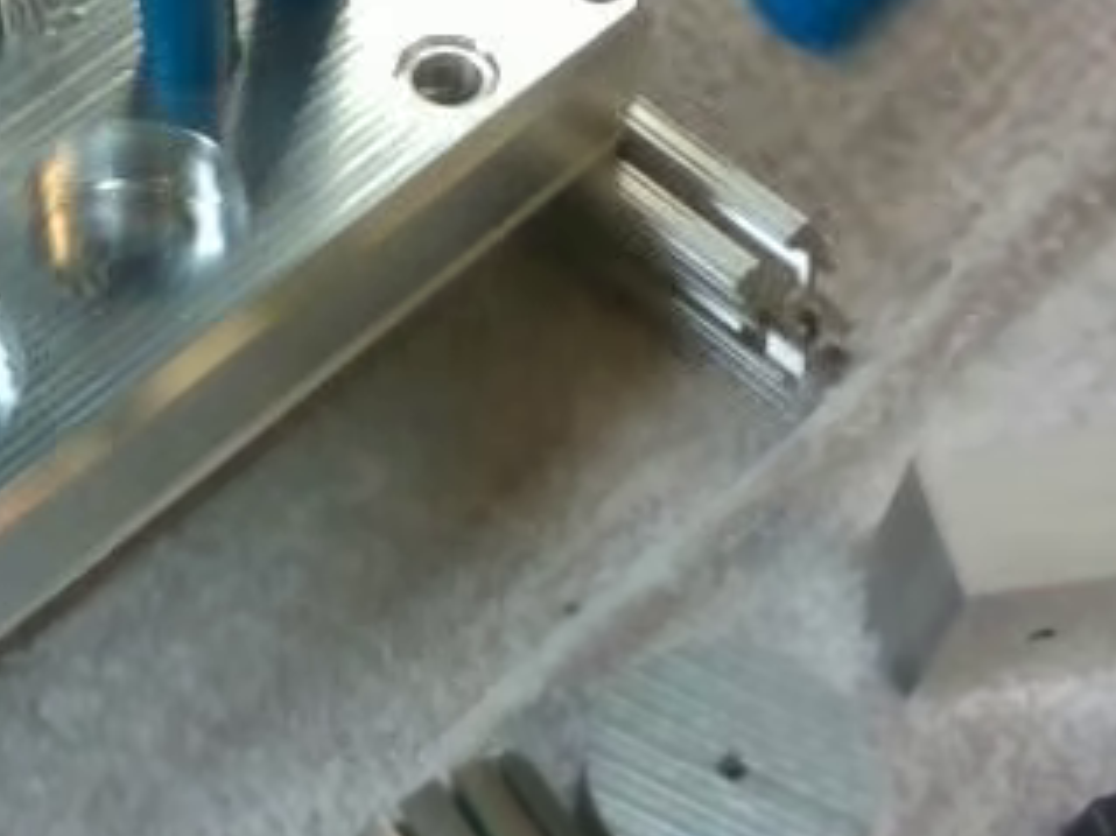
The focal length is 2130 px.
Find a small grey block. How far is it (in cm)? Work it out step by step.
Pixel: (1023, 554)
Endpoints: (1000, 445), (1039, 665)
Apparent size = sqrt((1039 - 1000)^2 + (665 - 445)^2) = 223 px
Actual size: about 4.0 cm
Distance = focal length * actual size / apparent size = 2130 * 4.0 / 223 = 38.2 cm
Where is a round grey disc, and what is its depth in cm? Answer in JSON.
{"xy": [736, 771], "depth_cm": 34.8}
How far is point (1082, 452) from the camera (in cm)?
36.8
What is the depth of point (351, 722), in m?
0.379
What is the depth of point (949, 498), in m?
0.364
